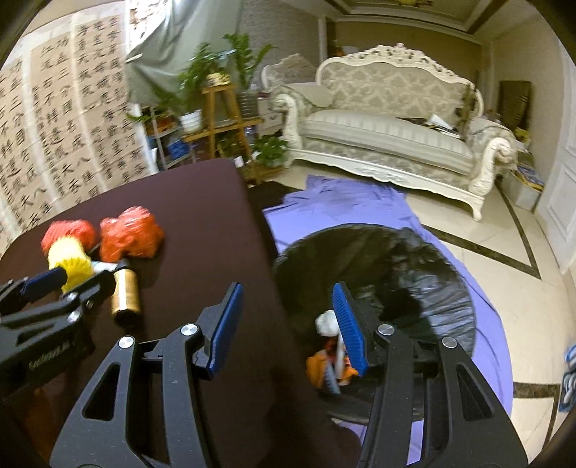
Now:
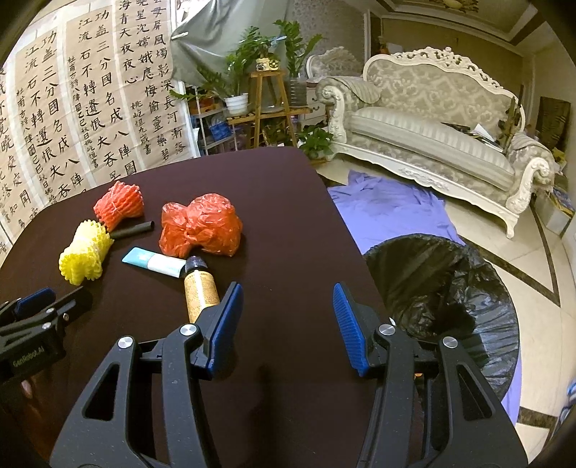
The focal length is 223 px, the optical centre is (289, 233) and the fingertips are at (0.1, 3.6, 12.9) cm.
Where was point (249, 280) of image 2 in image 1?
[164, 277]
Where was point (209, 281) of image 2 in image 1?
[131, 278]
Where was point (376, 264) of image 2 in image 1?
[305, 258]
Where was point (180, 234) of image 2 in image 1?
[113, 243]
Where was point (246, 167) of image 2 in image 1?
[176, 182]
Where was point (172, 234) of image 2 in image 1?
[109, 244]
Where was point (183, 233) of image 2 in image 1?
[115, 242]
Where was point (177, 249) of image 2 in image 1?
[113, 256]
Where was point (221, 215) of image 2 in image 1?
[139, 223]
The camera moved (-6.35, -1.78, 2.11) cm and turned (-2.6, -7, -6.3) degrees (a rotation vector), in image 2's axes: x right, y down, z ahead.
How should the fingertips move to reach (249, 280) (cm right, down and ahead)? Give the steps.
Same point in image 1: (164, 277)
Lens distortion: too large to triangulate
Estimated depth ≈ 16.7 cm
Right of the camera = (x - centre x) × depth / focal length = (249 - 289) × 16.7 / 223 = -3.0 cm
Down from the camera = (y - centre y) × depth / focal length = (280 - 233) × 16.7 / 223 = 3.5 cm
From the fingertips = (right, down, depth) - fingertips = (-3.0, 3.5, 16.7) - (0.1, 3.6, 12.9) = (-3.1, -0.1, 3.8) cm
Between the fingers? no
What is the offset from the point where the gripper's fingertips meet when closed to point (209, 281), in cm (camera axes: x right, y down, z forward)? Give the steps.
Same point in image 1: (131, 278)
Lens distortion: too large to triangulate
Estimated depth ≈ 14.6 cm
Right of the camera ≈ -5.6 cm
Down from the camera ≈ 3.4 cm
From the fingertips = (right, down, depth) - fingertips = (-5.6, 3.4, 14.6) - (0.1, 3.6, 12.9) = (-5.7, -0.2, 1.7) cm
Between the fingers? no
